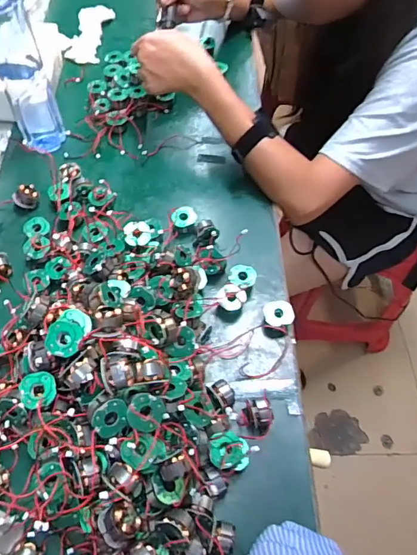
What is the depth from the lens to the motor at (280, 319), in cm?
50.1
